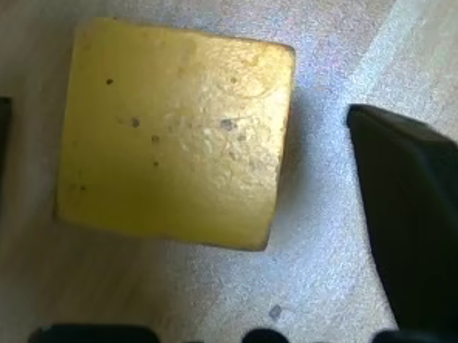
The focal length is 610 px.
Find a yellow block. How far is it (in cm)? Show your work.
Pixel: (174, 136)
Edge pixels: (63, 119), (284, 150)
Span in the image = sqrt((284 - 63)**2 + (150 - 119)**2) = 223 px
Real span ~ 3.8 cm
Distance from the camera = focal length * real span / span in the image = 610 * 3.8 / 223 = 10.4 cm
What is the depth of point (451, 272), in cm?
8.2
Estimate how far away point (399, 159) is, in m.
0.100
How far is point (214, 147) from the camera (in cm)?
10.4
